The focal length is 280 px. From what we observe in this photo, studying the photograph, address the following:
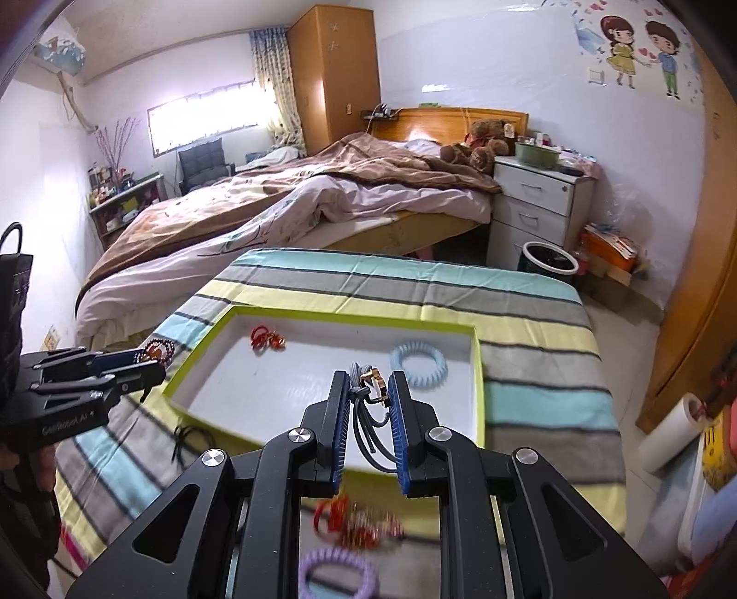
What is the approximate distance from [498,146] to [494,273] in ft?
3.61

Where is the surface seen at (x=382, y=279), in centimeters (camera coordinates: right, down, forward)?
(2.3, -4.1, 39.8)

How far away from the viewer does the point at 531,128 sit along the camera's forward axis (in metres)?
1.18

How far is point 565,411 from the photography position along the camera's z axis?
20.0cm

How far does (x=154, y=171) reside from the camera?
1.92 meters

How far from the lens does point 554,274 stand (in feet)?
2.77

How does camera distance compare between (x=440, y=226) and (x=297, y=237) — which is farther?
(x=440, y=226)

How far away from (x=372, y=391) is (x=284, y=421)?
0.14m

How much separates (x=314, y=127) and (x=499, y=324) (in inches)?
104.16

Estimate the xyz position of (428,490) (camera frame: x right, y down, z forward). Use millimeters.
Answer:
(17, 50, 66)

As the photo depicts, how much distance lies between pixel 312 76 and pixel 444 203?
2005 mm

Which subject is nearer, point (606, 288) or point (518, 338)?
point (518, 338)

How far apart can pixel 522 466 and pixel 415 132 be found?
7.463ft

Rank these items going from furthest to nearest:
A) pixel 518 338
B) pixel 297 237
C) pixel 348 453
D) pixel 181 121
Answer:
pixel 181 121 > pixel 297 237 > pixel 518 338 > pixel 348 453

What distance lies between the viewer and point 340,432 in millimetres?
83

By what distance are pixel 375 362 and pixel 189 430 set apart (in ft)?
0.65

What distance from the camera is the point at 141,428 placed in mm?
211

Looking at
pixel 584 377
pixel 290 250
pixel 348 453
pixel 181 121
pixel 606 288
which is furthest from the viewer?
pixel 181 121

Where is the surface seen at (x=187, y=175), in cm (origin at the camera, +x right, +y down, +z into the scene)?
(-167.7, -125.0, 205.2)

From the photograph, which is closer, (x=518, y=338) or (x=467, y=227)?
(x=518, y=338)

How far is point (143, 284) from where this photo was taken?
0.57 metres

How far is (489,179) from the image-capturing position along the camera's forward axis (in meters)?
1.10

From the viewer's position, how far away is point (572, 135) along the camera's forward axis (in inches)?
38.79
